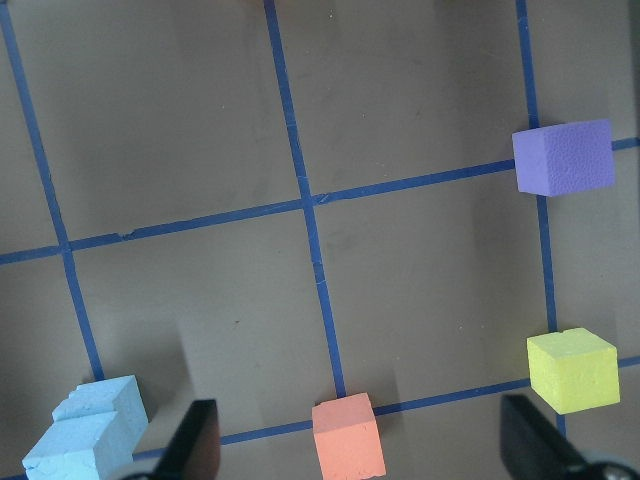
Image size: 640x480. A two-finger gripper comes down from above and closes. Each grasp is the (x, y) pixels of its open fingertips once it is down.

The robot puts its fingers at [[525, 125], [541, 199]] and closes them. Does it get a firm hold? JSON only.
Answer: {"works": true}

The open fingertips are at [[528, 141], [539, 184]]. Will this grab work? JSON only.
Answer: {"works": false, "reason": "too_narrow"}

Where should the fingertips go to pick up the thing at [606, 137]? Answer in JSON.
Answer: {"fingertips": [[548, 119], [564, 197]]}

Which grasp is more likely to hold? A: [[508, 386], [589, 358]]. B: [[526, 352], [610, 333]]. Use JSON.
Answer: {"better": "B", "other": "finger_hits_object"}

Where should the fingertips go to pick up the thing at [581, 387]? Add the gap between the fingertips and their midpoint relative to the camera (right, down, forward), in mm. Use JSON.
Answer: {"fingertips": [[546, 332], [551, 411]], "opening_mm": 87, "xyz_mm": [231, 135, 474]}

